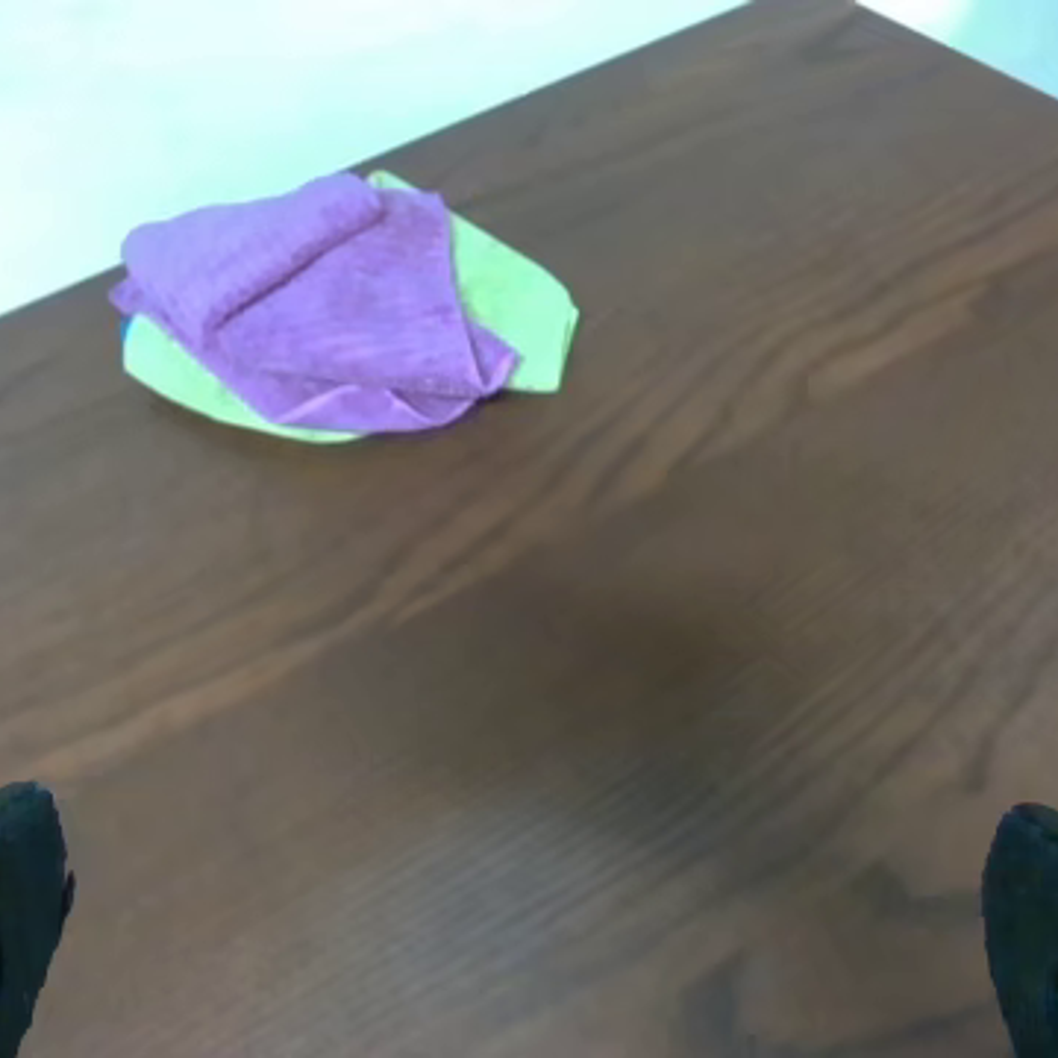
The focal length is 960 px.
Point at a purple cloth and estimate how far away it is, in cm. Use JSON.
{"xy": [295, 283], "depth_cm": 45.3}
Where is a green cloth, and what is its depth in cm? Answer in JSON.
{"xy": [515, 298], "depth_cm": 48.5}
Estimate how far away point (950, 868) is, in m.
0.32
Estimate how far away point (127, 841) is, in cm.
36.6
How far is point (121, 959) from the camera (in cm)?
33.8
